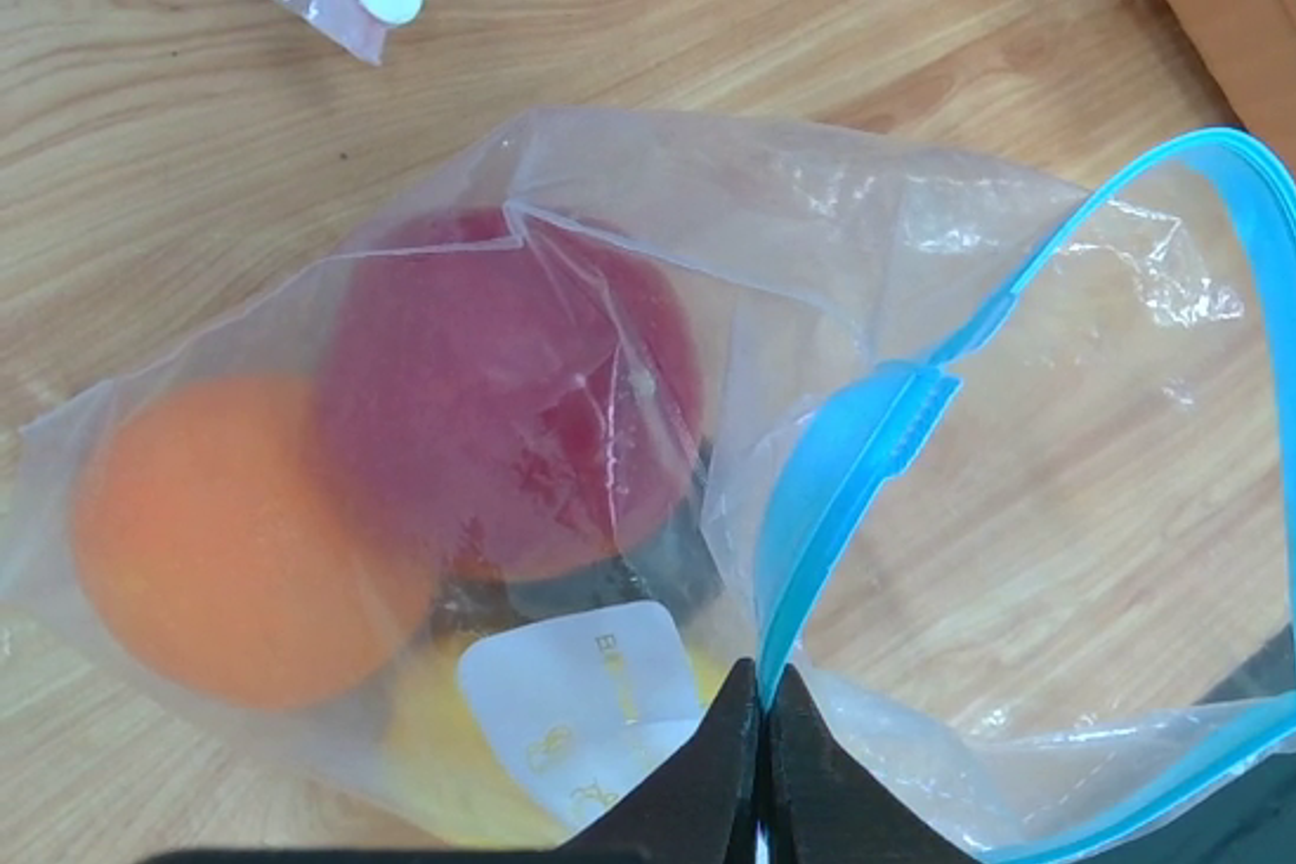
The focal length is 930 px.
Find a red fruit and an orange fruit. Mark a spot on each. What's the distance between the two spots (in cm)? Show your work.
Red fruit: at (511, 385), depth ≈ 23.9 cm
Orange fruit: at (223, 563), depth ≈ 22.5 cm
Difference across the image ≈ 8.2 cm
Depth difference = 23.9 - 22.5 = 1.4 cm
Total distance = √(difference across the image² + depth difference²) = √(8.2² + 1.4²) = 8.3 cm
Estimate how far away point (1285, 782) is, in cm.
40.6
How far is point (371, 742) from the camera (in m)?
0.250
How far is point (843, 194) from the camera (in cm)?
29.0
